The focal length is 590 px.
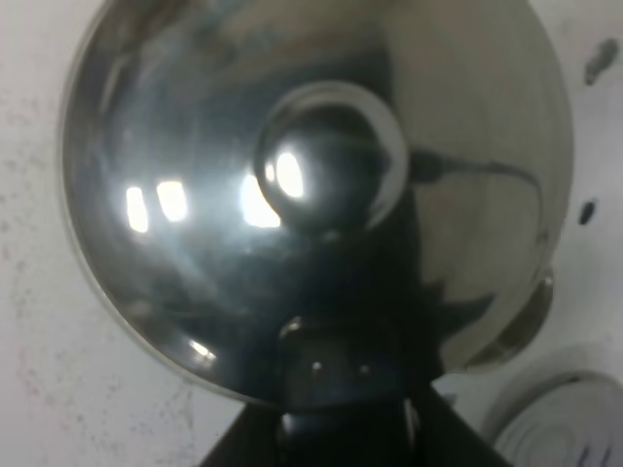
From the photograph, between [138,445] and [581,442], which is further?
[581,442]

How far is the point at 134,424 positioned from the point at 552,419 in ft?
0.632

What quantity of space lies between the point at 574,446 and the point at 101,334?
0.759 ft

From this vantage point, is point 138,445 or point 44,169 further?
point 138,445

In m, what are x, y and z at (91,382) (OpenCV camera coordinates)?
(-0.084, 0.056, 0.227)

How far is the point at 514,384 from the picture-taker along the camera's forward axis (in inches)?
11.40

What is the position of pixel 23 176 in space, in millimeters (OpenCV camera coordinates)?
(-96, -19, 198)

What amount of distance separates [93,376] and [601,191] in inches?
9.01

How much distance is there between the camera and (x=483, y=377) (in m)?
0.282

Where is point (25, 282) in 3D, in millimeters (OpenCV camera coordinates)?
(-100, 17, 209)

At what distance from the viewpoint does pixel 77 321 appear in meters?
0.218

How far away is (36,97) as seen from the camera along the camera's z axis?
0.192 metres

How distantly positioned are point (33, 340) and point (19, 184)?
57 millimetres

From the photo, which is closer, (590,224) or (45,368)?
(45,368)

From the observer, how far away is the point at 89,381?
0.226 metres

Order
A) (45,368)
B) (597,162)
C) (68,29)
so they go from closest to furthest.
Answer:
(68,29), (45,368), (597,162)

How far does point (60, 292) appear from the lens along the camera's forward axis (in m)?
0.213

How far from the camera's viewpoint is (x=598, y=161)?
264 millimetres

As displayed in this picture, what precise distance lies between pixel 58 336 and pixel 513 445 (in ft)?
0.689

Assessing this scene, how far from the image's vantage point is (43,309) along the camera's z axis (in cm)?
21.3

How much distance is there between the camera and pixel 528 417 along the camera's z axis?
0.930 feet

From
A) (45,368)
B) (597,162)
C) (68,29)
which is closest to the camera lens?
(68,29)

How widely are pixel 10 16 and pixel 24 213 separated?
6.3 cm
